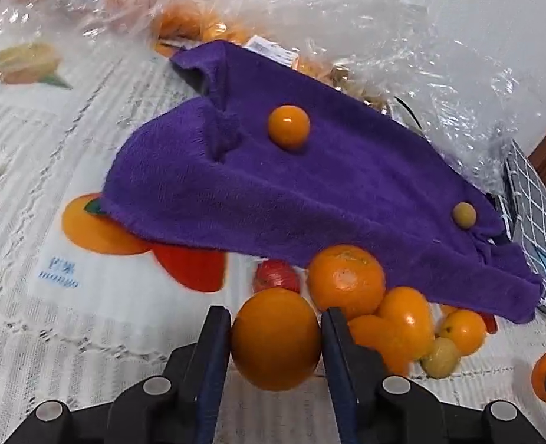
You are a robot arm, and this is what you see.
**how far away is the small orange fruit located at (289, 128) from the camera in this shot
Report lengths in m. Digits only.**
0.263

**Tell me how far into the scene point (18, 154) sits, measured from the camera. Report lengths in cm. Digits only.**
15.7

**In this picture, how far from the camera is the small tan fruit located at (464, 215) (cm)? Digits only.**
34.4

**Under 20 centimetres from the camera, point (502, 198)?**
No

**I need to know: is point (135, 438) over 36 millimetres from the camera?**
Yes

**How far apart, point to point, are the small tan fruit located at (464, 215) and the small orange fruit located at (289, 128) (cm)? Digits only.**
21.5

